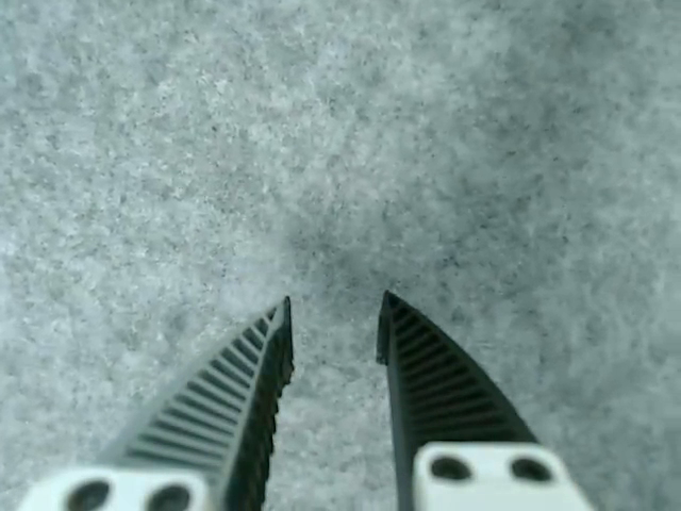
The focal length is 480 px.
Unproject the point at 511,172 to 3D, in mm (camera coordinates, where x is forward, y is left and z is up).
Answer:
(134, -50, 21)

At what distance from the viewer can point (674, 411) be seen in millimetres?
157

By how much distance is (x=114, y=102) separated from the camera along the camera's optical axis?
0.137m

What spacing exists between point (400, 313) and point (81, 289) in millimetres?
96

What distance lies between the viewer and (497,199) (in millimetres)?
135

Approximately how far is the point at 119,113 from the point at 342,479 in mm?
127

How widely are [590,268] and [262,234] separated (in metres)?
0.095

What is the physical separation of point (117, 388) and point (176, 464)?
8.8cm

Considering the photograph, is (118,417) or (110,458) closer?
(110,458)

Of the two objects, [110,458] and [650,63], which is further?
[650,63]

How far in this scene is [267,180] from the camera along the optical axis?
0.458ft

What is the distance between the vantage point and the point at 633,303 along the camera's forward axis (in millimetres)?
145

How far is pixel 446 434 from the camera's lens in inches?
3.24

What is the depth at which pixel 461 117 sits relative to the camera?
133 mm

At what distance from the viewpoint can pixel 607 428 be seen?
0.155 m

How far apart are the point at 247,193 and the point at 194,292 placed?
0.034 metres

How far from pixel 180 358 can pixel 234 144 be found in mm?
67

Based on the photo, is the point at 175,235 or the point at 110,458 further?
the point at 175,235

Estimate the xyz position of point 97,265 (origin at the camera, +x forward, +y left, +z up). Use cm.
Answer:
(14.5, 6.9, -0.5)

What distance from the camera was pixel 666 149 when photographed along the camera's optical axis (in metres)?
0.136

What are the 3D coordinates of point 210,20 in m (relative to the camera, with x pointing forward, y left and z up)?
(0.130, 0.032, 0.061)
